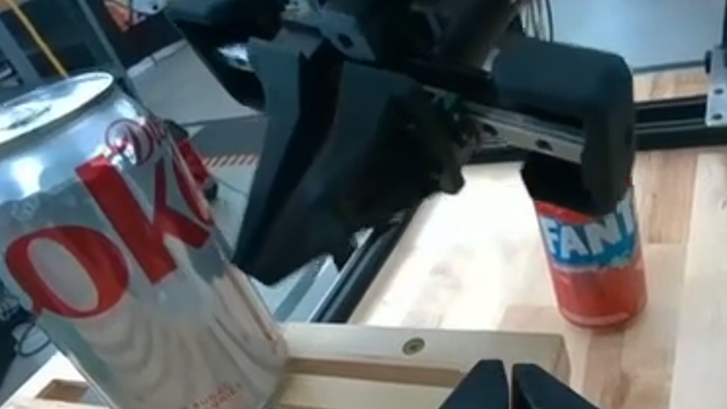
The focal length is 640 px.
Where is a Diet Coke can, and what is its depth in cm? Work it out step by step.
Pixel: (71, 191)
Edge pixels: (37, 319), (204, 201)
Apparent size = √((204 - 37)² + (319 - 201)²) = 204 px
True size ≈ 6.1 cm
Depth = focal length · true size / apparent size = 640 · 6.1 / 204 = 19.1 cm
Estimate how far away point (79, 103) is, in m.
0.182
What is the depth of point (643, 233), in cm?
53.3
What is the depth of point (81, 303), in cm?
19.0
